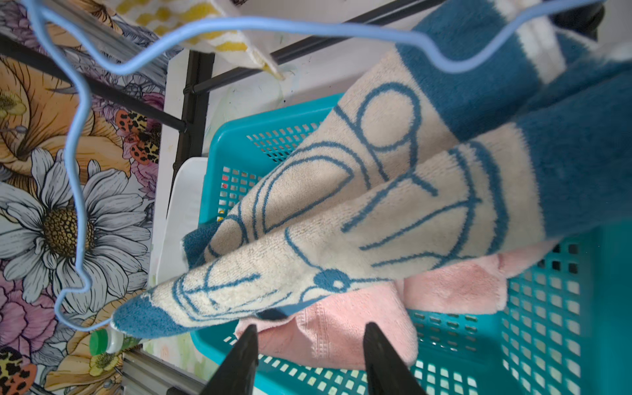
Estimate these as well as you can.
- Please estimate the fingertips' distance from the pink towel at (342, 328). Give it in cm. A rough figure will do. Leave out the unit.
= 16
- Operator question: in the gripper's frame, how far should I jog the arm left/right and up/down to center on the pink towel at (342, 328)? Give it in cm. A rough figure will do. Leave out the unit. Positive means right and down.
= [3, 12]
